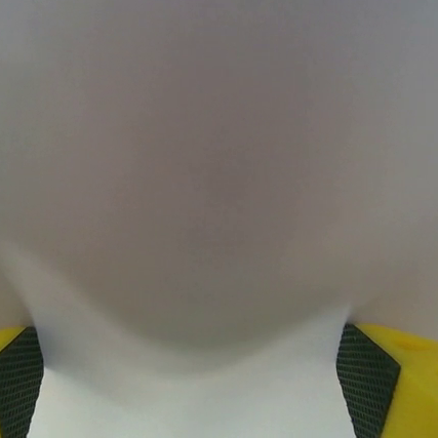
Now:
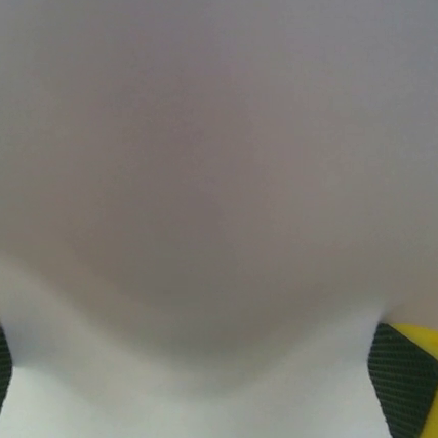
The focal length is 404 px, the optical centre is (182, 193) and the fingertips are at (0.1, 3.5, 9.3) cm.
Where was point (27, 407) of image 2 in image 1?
[56, 407]
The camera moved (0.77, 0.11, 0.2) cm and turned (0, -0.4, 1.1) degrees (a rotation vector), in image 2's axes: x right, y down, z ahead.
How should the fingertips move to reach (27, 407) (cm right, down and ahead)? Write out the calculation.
Same point in image 1: (56, 407)
Lens distortion: small
Corrected for the turn = (56, 407) rotated by (0, 0.4, -1.1) degrees = (63, 409)
Parallax in x = 63 − 27 = 36 px
Pixels from centre = 63 − 182 = -119 px
Depth = (focal length × move right − pixels from centre × move ahead) / parallax = (404 × 0.77 − (-119) × 0.2) / 36 = (311.08 − (-23.8)) / 36 = 334.88 / 36 = 9.3 cm
Right of the camera = (x − centre x) × depth / focal length = (27 − 182) × 9.3 / 404 = -3.6 cm
Down from the camera = (y − centre y) × depth / focal length = (407 − 193) × 9.3 / 404 = 4.9 cm
From the fingertips = (right, down, depth) − fingertips = (-3.6, 4.9, 9.3) − (0.1, 3.5, 9.3) = (-3.7, 1.4, 0.0) cm
Would closing now pinch that exact spot? maybe
